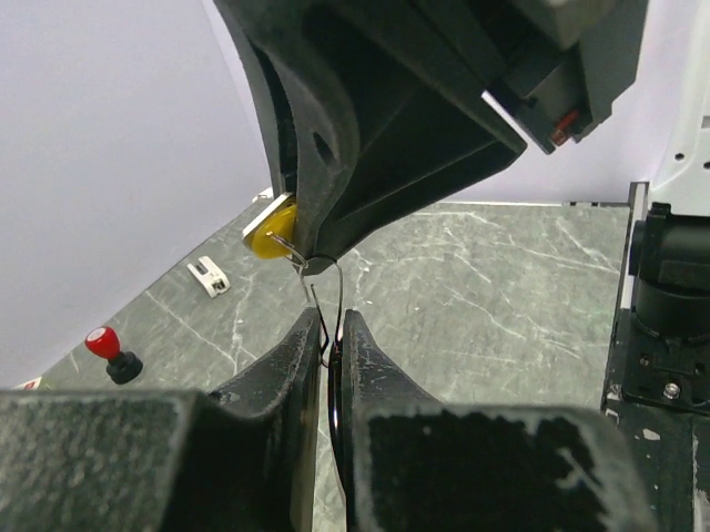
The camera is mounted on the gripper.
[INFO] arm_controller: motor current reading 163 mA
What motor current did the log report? The log reported a motor current of 163 mA.
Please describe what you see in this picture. Black gripper fingers close around thin metal loops attached to a yellow item by another black robot part, above a grey marbled table with a few small objects on it.
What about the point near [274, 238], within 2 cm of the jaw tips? No
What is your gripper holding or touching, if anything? Thin metal wire loops
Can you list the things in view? Black grippers, yellow item with wire loops, red-and-black stamp-like object, small white object, grey marbled table, pale walls
